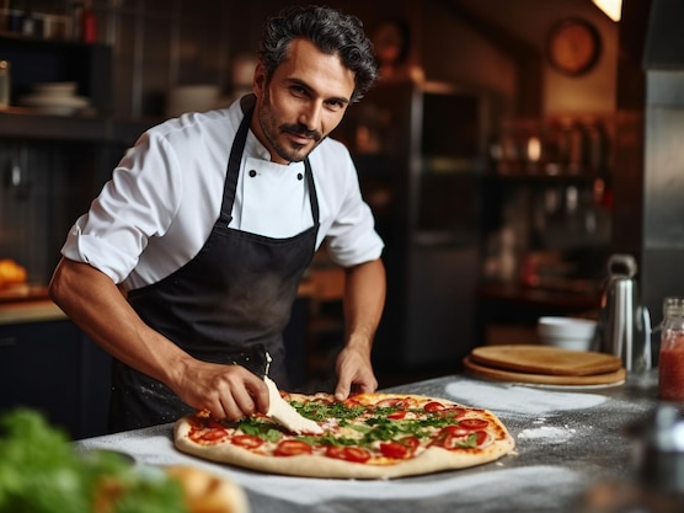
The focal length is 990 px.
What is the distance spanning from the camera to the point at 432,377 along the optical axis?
7207 mm

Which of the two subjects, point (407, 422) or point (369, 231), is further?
point (369, 231)

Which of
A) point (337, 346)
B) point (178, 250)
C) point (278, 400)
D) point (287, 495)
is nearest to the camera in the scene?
point (287, 495)

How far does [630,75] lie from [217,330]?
207cm

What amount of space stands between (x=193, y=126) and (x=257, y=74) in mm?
225

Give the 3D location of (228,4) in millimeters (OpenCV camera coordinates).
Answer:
(-741, -1642, 6469)

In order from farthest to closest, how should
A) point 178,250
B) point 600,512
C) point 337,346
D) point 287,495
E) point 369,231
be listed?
point 337,346 → point 369,231 → point 178,250 → point 287,495 → point 600,512

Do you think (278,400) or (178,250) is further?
(178,250)

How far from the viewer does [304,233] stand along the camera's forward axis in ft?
9.51

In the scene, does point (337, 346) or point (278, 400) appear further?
point (337, 346)

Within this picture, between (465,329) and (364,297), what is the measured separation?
4758 mm

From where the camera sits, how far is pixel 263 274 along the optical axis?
9.21 feet

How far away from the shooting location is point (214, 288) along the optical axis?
275 centimetres

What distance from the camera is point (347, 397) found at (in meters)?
2.59

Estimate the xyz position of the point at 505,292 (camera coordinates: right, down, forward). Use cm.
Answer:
(123, 27, 753)

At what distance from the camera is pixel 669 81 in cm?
382

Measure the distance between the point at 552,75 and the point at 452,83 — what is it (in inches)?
32.0

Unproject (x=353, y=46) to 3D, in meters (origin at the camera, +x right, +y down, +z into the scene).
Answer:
(0.03, -0.53, 2.50)

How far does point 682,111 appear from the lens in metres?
3.87

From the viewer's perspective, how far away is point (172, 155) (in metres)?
2.57

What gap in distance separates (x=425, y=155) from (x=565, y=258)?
131 cm

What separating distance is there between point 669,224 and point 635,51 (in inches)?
27.3

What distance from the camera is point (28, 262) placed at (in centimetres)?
528
